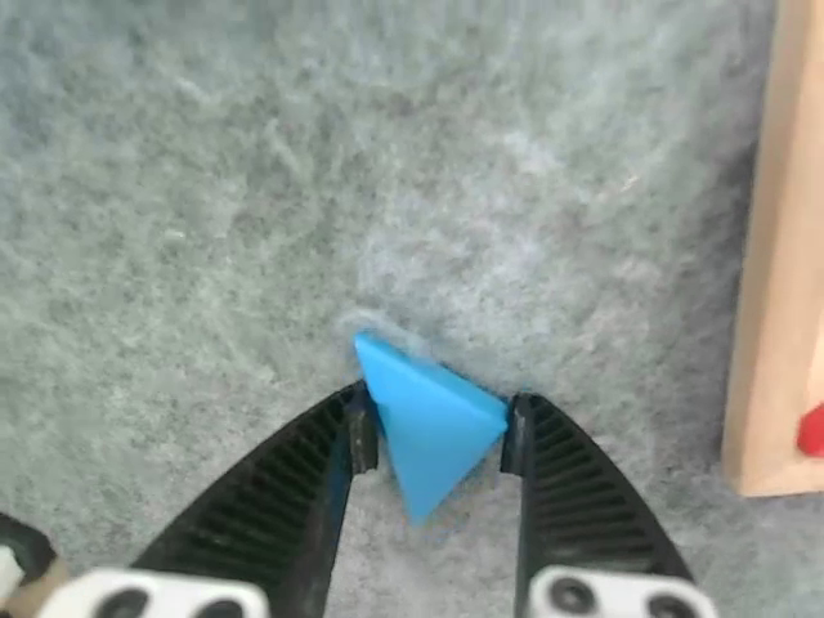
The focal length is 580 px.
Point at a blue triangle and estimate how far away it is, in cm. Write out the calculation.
Location: (430, 408)
Endpoints: (383, 430), (490, 394)
Size in the image = sqrt((490 - 383)**2 + (430 - 394)**2) = 113 px
Actual size ~ 2.3 cm
Depth = focal length * actual size / size in the image = 580 * 2.3 / 113 = 11.8 cm
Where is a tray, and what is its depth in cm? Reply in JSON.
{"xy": [761, 259], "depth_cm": 9.6}
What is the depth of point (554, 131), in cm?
9.3
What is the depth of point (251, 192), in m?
0.100
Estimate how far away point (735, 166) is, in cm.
9.5
